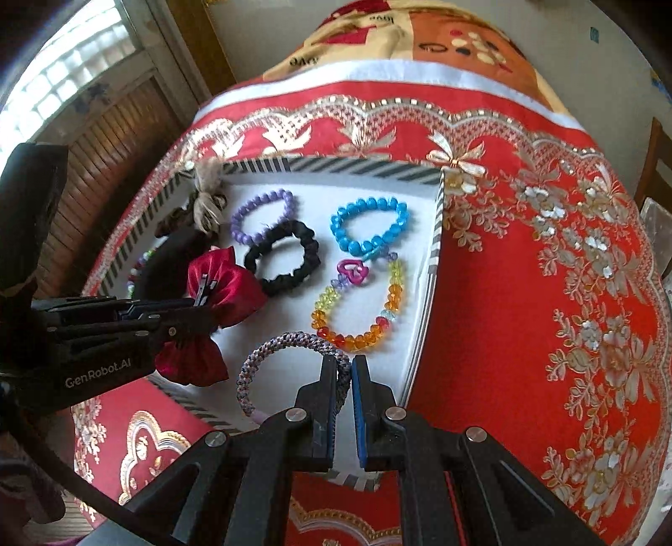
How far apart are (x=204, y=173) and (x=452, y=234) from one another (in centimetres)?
26.0

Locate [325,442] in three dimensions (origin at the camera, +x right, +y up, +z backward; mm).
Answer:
(-4, -42, -67)

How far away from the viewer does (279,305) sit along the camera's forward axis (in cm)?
19.1

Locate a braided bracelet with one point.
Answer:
(269, 361)

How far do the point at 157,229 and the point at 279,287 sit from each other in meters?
0.188

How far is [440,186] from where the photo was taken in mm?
183

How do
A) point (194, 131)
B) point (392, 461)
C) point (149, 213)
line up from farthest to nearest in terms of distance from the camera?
1. point (194, 131)
2. point (149, 213)
3. point (392, 461)

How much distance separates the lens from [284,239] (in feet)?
0.715

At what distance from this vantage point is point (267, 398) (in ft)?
0.526

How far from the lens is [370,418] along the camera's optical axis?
7.4 cm

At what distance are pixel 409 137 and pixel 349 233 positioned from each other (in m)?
0.161

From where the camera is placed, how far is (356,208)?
0.699 feet

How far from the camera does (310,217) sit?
0.224 meters

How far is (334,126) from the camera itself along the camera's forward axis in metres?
0.274

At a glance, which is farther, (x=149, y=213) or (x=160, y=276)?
(x=149, y=213)

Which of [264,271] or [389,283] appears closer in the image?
[389,283]

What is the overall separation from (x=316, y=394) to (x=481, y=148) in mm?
306

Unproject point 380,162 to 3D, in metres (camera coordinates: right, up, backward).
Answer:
(0.036, 0.115, -0.197)
